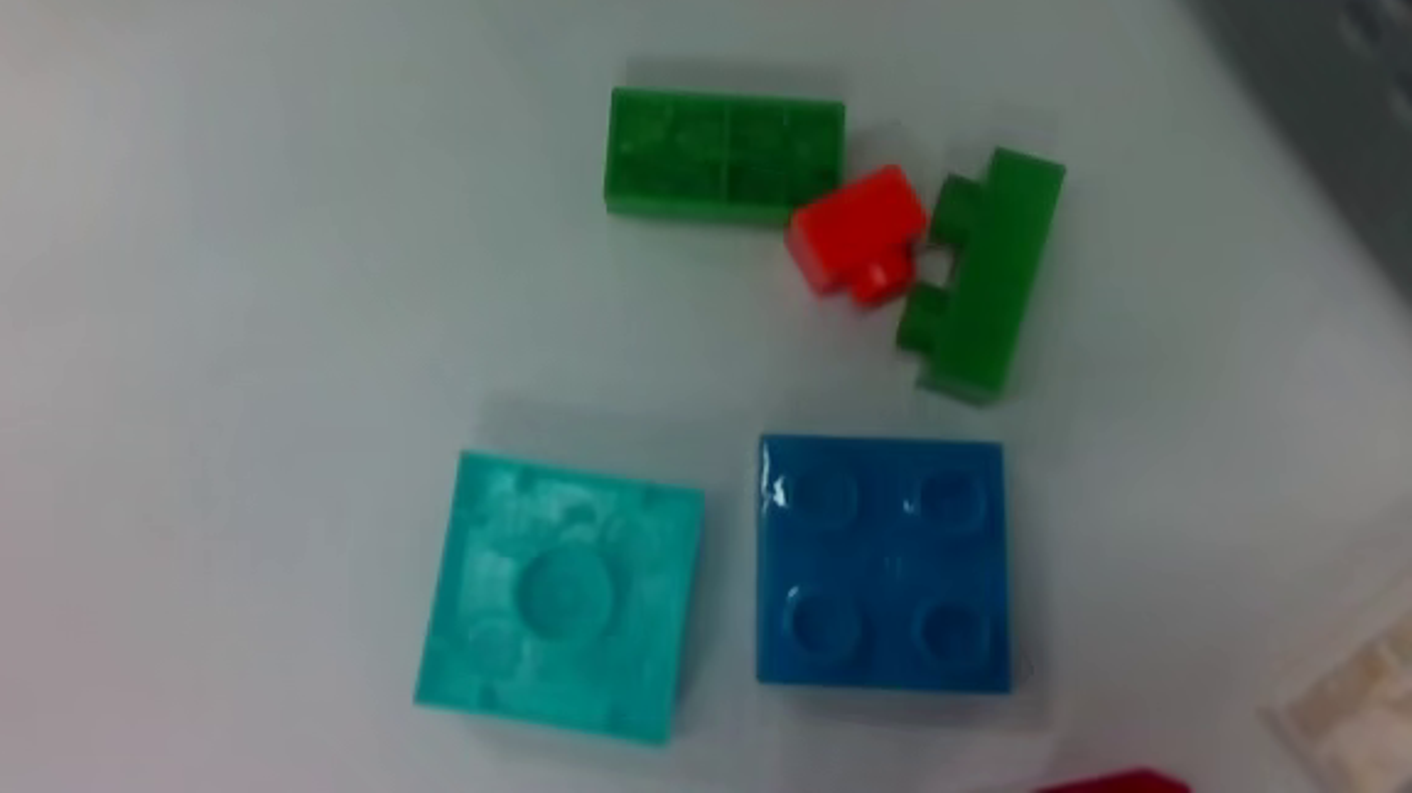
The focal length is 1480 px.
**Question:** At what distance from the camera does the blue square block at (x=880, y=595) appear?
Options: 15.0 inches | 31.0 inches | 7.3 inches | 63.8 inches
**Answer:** 7.3 inches

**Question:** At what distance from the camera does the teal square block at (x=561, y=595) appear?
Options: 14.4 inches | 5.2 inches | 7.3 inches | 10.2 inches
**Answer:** 7.3 inches

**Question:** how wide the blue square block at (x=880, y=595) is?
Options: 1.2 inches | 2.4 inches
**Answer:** 1.2 inches

